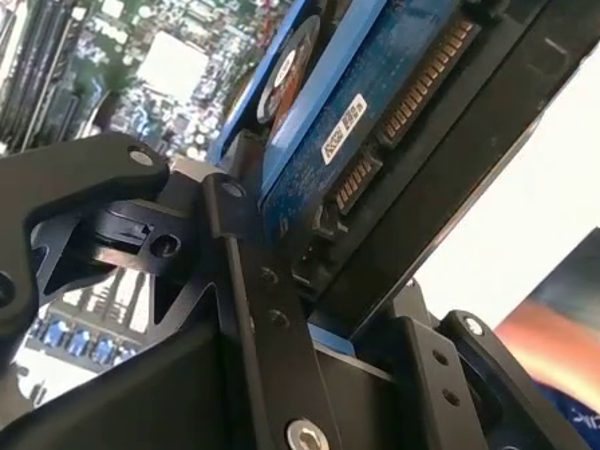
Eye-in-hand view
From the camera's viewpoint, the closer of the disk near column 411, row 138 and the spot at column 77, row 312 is the disk near column 411, row 138.
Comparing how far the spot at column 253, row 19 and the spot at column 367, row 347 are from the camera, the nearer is the spot at column 367, row 347.
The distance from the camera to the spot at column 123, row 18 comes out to 41.4 centimeters.
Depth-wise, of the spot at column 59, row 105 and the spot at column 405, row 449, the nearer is the spot at column 405, row 449.
